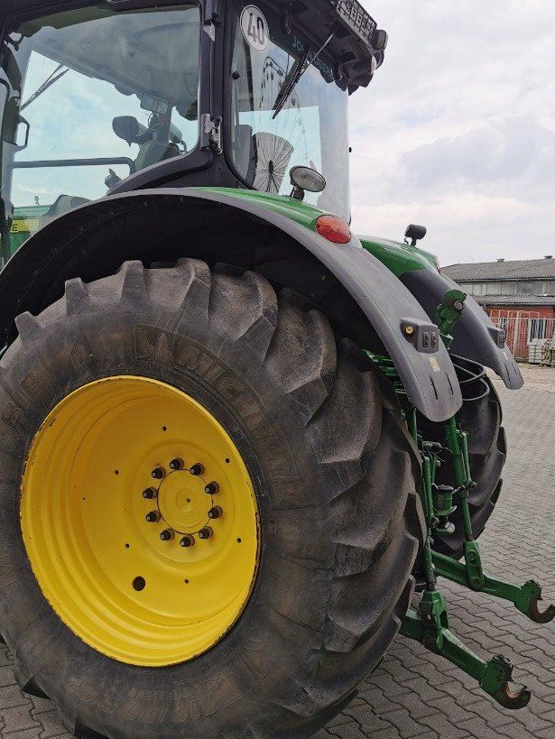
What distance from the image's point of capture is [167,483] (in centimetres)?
241

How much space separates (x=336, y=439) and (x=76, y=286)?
3.12 ft

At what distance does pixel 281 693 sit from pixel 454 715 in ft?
3.11

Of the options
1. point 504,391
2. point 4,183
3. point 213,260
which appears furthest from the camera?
point 504,391

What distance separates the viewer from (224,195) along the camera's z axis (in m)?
2.14

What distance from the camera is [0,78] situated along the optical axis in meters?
3.00

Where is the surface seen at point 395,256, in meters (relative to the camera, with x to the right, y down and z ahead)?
(0.49, -0.47, 3.06)

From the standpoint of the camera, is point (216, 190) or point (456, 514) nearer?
point (216, 190)

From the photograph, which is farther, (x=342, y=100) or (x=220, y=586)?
(x=342, y=100)

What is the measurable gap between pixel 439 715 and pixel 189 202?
1.94m

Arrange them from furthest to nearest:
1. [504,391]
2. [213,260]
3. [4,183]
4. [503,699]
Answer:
[504,391] > [4,183] > [213,260] > [503,699]

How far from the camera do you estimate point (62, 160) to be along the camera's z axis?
2923 mm

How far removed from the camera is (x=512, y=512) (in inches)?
217

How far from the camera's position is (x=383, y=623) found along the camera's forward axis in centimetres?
199

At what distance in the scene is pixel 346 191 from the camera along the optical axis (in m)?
3.64

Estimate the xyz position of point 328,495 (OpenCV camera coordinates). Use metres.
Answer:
(0.13, 0.33, 1.88)

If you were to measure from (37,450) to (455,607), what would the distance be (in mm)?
2277

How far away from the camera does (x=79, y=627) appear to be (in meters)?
2.23

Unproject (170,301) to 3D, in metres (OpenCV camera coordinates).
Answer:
(-0.31, -0.19, 2.11)

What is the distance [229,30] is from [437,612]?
207 centimetres

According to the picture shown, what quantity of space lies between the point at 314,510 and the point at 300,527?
64 mm

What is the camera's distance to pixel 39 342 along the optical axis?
2.26 metres
